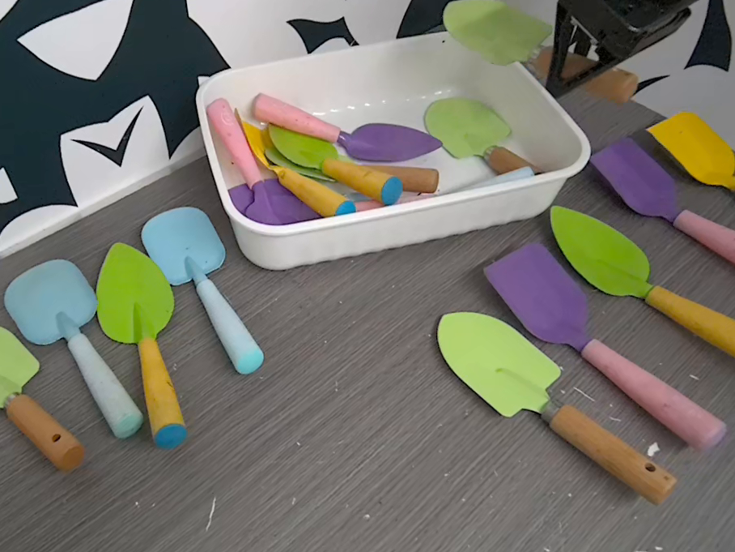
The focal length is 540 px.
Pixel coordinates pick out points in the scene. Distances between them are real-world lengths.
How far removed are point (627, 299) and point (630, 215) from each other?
10.8 centimetres

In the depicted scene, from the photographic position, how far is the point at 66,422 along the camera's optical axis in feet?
1.288

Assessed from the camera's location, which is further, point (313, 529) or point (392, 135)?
point (392, 135)

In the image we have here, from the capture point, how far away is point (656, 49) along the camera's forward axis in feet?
2.624

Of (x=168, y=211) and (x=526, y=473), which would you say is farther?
(x=168, y=211)

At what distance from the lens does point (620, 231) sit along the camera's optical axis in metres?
0.619

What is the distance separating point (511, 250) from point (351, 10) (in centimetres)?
37.3

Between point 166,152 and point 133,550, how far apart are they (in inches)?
16.77

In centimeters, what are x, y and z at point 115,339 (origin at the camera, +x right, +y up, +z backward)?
(-22.2, -5.2, -44.3)

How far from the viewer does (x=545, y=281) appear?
54.5 centimetres

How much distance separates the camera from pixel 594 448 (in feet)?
1.442

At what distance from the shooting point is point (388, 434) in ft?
1.439

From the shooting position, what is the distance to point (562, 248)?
0.574 metres

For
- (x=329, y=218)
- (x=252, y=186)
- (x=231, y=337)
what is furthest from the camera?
(x=252, y=186)

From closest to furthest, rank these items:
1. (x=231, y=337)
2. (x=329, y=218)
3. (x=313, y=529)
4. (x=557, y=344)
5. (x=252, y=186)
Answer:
(x=313, y=529) < (x=231, y=337) < (x=329, y=218) < (x=557, y=344) < (x=252, y=186)

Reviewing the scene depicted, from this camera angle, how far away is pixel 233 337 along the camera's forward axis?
0.436 meters

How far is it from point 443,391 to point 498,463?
0.065m

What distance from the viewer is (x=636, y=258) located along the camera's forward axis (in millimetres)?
584

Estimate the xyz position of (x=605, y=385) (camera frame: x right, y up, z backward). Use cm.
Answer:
(18.6, -8.6, -50.2)

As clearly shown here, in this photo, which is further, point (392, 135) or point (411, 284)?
point (392, 135)

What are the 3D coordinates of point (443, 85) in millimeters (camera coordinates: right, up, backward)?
(81, 212, -708)

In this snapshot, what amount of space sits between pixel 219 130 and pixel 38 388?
30.3 centimetres

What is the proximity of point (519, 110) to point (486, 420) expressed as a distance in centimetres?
33.7
